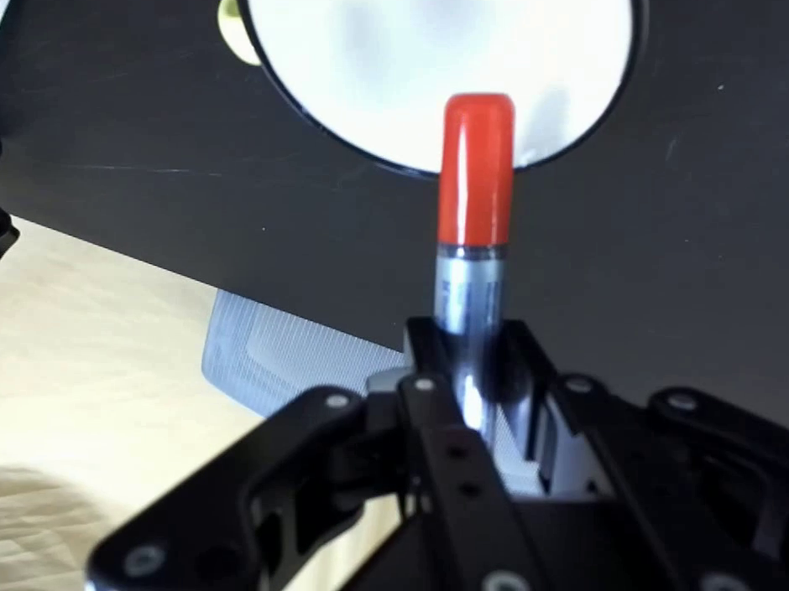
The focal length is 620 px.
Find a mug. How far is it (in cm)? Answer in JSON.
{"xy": [357, 54], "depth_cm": 16.2}
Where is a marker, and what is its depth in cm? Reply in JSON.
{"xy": [477, 173], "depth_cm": 14.9}
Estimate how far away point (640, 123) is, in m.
0.258
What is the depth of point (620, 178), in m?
0.288
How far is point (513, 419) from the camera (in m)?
0.152
